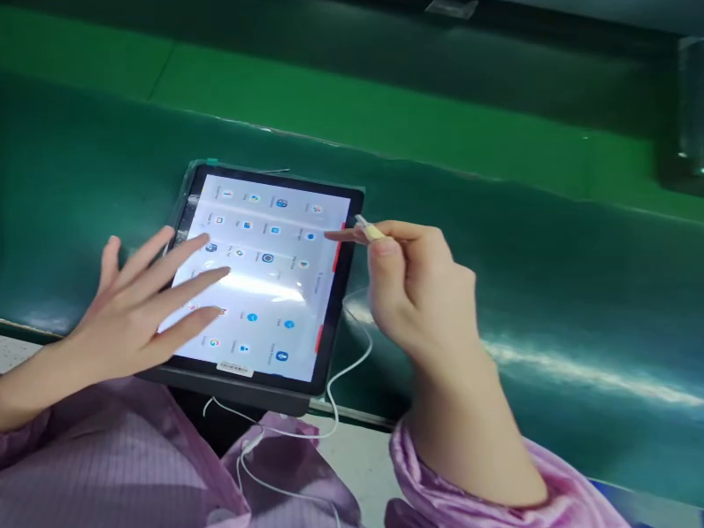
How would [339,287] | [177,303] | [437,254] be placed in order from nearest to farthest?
[177,303]
[437,254]
[339,287]

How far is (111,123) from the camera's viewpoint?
0.216 m

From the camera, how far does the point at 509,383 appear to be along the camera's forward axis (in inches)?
16.96

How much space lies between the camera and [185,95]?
0.906ft

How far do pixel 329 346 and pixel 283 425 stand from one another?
0.651 feet

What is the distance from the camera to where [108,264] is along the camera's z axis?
0.164 meters

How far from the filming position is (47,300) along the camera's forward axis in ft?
0.561

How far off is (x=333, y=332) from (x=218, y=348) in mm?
102

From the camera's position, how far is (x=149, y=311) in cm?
14.7

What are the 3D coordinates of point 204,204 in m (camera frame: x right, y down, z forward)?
(-0.108, -0.071, 0.238)

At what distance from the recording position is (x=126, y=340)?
0.141 m

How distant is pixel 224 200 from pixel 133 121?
6.32 inches

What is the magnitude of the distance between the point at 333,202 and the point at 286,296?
12.4 cm

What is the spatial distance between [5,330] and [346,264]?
1.092 feet

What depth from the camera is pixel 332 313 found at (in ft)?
0.959

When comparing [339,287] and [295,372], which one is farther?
[339,287]

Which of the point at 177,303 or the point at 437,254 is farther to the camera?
the point at 437,254

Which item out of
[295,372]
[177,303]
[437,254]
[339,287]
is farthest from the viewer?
[339,287]

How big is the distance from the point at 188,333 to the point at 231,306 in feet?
0.260

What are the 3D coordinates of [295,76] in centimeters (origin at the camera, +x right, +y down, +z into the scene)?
(-4.8, -30.2, 36.5)

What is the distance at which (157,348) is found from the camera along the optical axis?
0.156 m

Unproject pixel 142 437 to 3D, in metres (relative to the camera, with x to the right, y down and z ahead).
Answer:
(-0.129, 0.176, 0.177)
